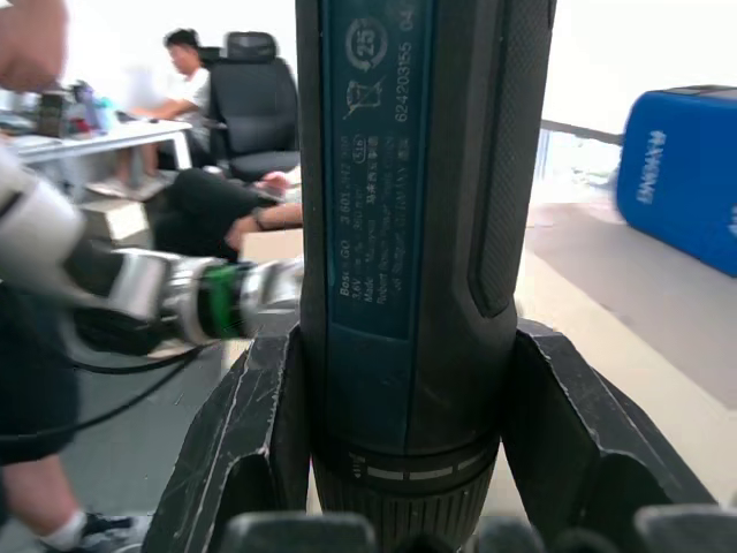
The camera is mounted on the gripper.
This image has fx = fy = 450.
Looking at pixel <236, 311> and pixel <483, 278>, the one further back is pixel <236, 311>.
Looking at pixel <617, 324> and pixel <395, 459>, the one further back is pixel <617, 324>.
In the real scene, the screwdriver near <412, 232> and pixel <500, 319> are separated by 21 millimetres, point to point.
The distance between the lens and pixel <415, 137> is 58 millimetres.
